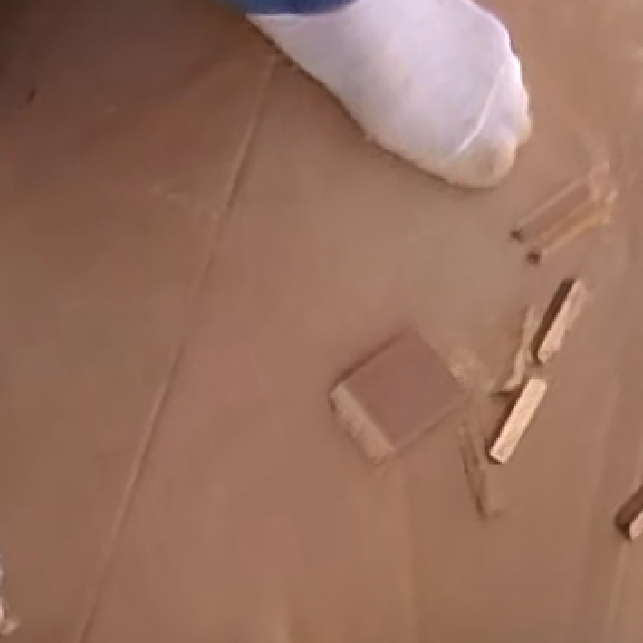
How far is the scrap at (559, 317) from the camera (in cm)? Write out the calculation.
Edge pixels: (579, 278), (541, 365)
Physical size ≈ 5.1 cm
Apparent size = √((579 - 541)² + (365 - 278)²) = 95 px
Focal length ≈ 1120 px
Distance from the camera = focal length · physical size / apparent size = 1120 · 5.1 / 95 = 60.1 cm
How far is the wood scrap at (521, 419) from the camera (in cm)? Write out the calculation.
Edge pixels: (542, 376), (494, 462)
Physical size ≈ 5.1 cm
Apparent size = √((542 - 494)² + (462 - 376)²) = 98 px
Distance from the camera = focal length · physical size / apparent size = 1120 · 5.1 / 98 = 58.3 cm
